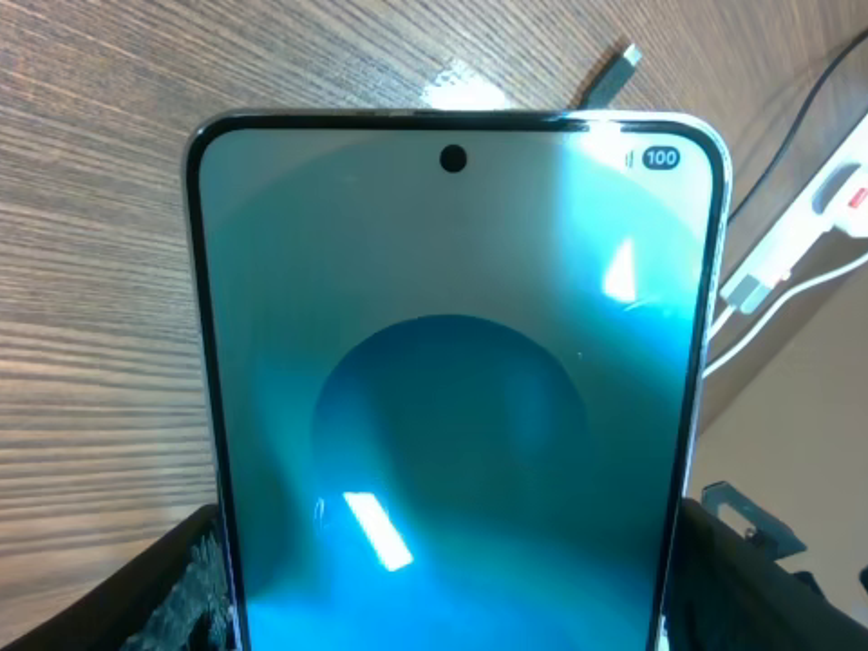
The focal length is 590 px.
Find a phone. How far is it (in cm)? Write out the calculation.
Location: (456, 259)
Edges: (206, 382), (698, 379)
Apparent size = sqrt((698 - 206)**2 + (382 - 379)**2) = 492 px
Actual size ~ 7.0 cm
Depth = focal length * actual size / apparent size = 590 * 7.0 / 492 = 8.4 cm
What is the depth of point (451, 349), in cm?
8.1
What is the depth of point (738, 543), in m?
0.077
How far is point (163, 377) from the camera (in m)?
0.221
